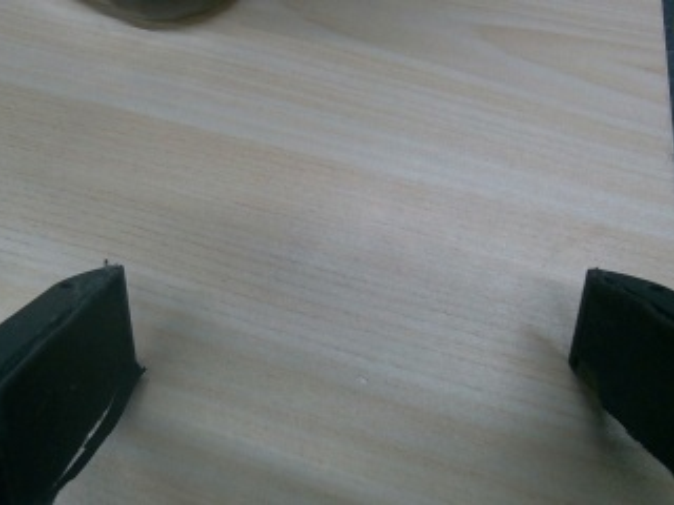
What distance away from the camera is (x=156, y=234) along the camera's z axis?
11.0 cm

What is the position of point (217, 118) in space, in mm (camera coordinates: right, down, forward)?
(-34, -38, 128)

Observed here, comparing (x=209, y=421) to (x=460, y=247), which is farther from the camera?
(x=460, y=247)

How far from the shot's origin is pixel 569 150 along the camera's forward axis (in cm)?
12.9

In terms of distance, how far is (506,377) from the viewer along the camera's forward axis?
9.9 centimetres

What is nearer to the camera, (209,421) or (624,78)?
(209,421)

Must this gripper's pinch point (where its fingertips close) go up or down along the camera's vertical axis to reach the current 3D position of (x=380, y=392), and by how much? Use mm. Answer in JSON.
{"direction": "down", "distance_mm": 23}

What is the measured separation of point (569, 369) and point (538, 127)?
69 millimetres

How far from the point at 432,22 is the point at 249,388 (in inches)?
5.05

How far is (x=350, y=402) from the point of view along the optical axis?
95 mm

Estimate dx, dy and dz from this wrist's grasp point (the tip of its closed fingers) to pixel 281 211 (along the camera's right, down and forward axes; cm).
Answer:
(-1.7, -1.7, 0.2)

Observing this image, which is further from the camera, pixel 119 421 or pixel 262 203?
pixel 262 203

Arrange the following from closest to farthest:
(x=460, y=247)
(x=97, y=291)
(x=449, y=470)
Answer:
(x=97, y=291) < (x=449, y=470) < (x=460, y=247)

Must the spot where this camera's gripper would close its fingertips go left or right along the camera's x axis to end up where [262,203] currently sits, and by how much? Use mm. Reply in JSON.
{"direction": "left", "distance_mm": 21}

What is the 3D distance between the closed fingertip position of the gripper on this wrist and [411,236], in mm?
19

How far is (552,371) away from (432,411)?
0.092 feet

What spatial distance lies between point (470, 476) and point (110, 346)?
0.233 ft

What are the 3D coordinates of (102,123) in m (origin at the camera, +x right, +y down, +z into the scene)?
(-0.067, -0.037, 0.126)

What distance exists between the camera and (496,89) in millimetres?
138

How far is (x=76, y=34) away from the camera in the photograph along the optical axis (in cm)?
14.2

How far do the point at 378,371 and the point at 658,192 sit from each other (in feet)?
0.292

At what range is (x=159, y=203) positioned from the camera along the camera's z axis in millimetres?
114

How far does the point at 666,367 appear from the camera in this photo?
7.0 centimetres

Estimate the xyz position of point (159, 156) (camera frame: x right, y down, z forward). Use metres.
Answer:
(-0.048, -0.026, 0.121)

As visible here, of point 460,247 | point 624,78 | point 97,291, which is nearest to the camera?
point 97,291

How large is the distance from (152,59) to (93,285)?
0.095m

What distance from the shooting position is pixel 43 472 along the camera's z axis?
0.190ft
